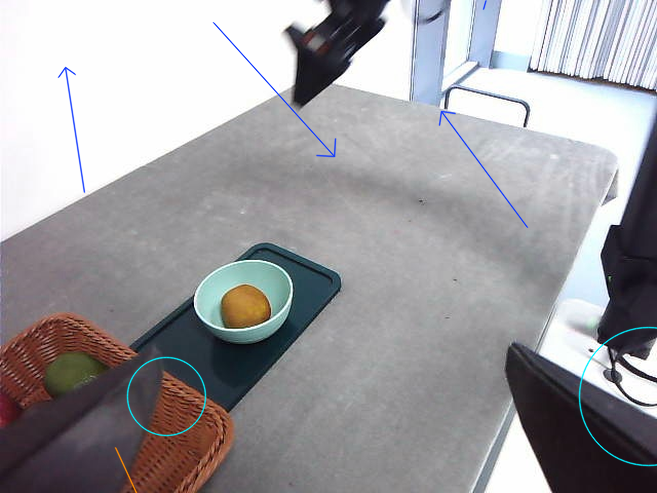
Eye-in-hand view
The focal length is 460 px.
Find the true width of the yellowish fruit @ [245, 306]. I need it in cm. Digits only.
6.0

